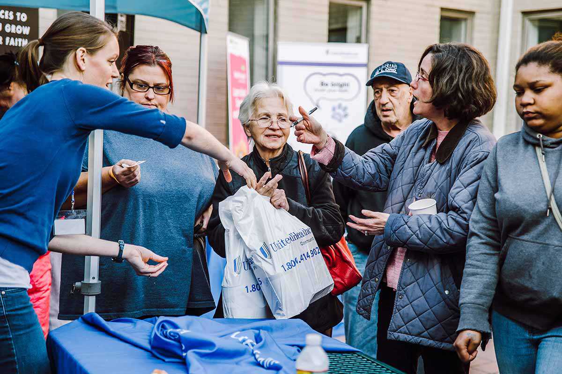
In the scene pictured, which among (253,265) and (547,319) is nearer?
(547,319)

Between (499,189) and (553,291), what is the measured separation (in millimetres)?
365

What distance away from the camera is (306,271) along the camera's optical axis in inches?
97.5

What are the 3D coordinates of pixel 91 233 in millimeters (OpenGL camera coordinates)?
(-823, -202, -2586)

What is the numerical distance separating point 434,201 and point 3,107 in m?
2.53

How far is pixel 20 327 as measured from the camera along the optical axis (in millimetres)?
1784

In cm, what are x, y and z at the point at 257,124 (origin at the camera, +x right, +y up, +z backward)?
(-11, 30, -285)

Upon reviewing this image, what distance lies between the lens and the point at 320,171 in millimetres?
2828

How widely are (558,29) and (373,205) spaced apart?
7.90 meters

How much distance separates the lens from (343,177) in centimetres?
265

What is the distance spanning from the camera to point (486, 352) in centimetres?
459

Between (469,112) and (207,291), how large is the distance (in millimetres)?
1476

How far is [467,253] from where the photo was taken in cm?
210

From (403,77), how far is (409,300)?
1.83m

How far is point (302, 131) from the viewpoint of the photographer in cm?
263

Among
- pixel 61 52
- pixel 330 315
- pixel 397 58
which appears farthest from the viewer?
pixel 397 58

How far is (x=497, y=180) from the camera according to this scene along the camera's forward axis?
204 centimetres

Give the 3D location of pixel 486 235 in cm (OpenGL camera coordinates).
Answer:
(72, -17, -207)

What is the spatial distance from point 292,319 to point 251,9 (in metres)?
6.12

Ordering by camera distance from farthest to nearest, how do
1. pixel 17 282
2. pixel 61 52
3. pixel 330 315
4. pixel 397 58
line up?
1. pixel 397 58
2. pixel 330 315
3. pixel 61 52
4. pixel 17 282

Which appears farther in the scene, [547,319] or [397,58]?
[397,58]

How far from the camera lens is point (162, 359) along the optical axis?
5.92ft
